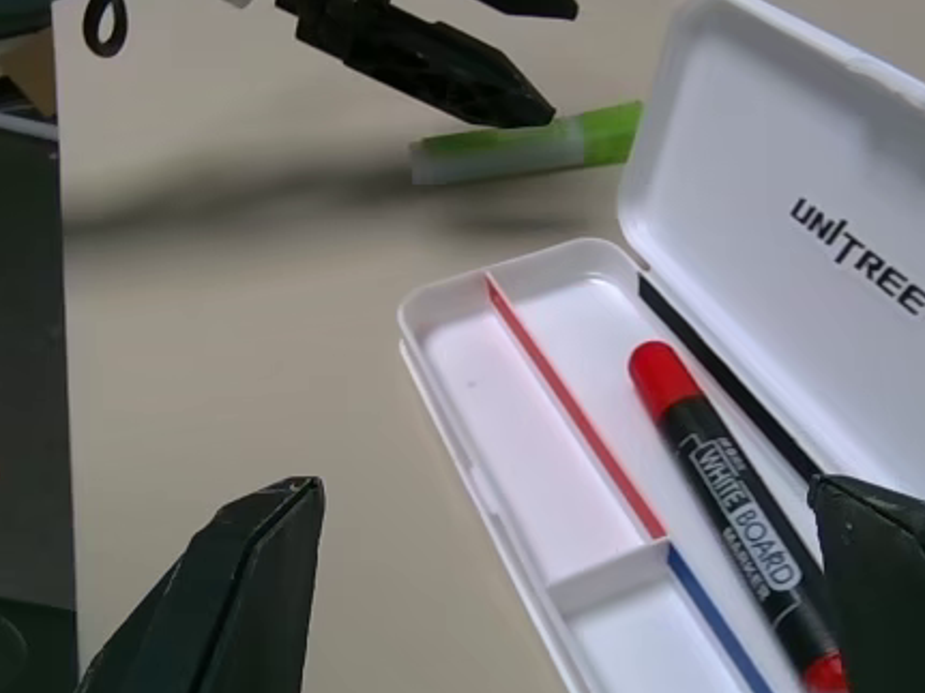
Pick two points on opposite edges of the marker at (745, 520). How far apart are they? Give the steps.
Physical span: about 1.6 cm
Endpoints: (721, 535), (776, 503)
Apparent span = sqrt((776 - 721)^2 + (535 - 503)^2) = 64 px
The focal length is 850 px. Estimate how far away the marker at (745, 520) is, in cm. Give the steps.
Depth = focal length * physical span / apparent span = 850 * 1.6 / 64 = 21.2 cm
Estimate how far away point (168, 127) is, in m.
0.424
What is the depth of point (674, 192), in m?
0.283
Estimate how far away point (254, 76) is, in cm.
46.1
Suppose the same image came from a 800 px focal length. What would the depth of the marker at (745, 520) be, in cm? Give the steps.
Depth = focal length * physical span / apparent span = 800 * 1.6 / 64 = 20.0 cm
